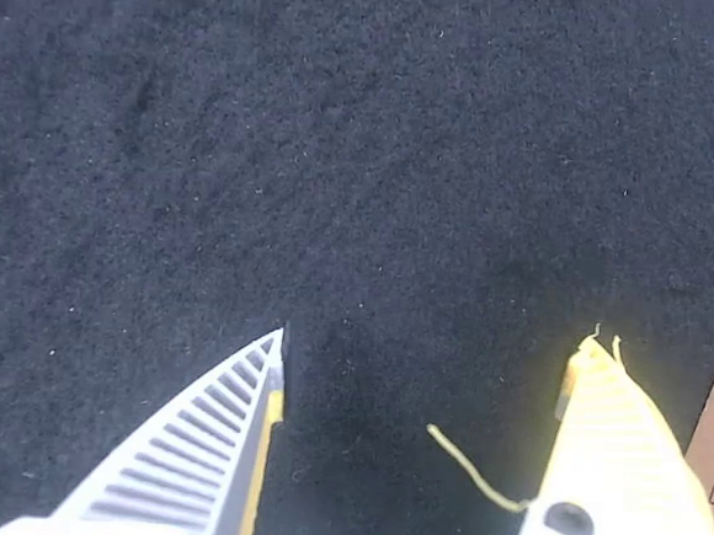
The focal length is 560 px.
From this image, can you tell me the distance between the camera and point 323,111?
0.174 m

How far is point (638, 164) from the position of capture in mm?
197

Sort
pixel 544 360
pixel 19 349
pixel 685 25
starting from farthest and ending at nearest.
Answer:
pixel 685 25, pixel 544 360, pixel 19 349

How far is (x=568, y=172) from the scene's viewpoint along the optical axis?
0.190m

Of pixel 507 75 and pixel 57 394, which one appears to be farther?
pixel 507 75

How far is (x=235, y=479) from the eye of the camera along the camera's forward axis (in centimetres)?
9.0

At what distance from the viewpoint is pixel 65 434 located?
5.65 inches

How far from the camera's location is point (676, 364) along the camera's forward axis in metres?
0.186

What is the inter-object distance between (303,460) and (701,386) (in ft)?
0.437

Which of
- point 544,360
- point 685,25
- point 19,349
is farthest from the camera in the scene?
point 685,25

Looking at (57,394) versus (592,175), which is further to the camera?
(592,175)

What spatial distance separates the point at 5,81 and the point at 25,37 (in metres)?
0.014

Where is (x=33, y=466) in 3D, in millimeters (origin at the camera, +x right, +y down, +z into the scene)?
(-81, 50, 141)

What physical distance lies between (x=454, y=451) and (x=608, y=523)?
0.093 metres

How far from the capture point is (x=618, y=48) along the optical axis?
20.4cm

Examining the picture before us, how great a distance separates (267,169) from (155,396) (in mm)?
71

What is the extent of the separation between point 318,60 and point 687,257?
14.2cm

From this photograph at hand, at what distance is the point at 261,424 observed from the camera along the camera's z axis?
107mm

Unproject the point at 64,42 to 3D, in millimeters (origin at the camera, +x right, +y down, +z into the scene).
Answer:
(-84, -64, 160)

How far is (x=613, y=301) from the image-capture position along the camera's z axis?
0.608 ft

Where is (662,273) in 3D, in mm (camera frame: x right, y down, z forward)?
(104, 2, 192)

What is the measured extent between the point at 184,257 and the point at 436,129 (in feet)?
0.291

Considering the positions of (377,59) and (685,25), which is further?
(685,25)
